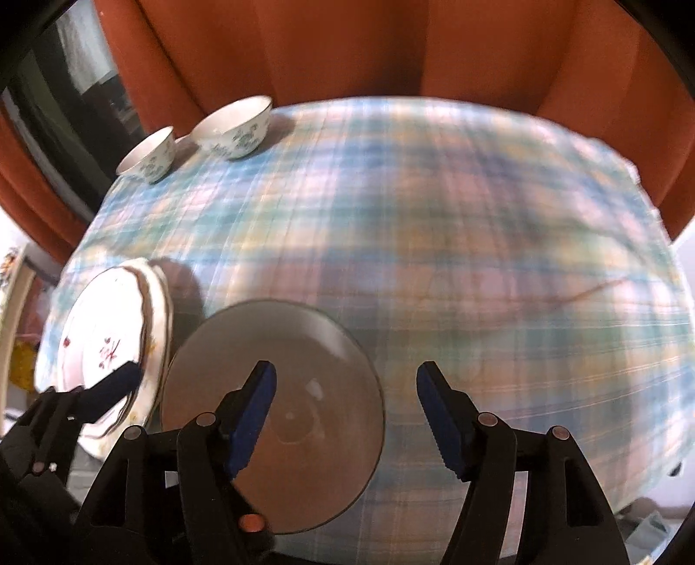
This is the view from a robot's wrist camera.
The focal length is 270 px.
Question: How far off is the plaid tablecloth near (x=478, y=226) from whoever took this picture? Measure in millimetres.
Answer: 234 millimetres or so.

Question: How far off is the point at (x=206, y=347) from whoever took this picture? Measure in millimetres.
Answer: 138 millimetres or so.

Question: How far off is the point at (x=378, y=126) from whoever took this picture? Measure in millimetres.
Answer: 332 millimetres or so.

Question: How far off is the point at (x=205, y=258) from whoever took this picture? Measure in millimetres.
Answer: 254 millimetres or so.

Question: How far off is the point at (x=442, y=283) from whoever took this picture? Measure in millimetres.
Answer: 212 millimetres or so.

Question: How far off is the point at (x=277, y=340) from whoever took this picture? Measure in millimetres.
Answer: 146 millimetres or so.

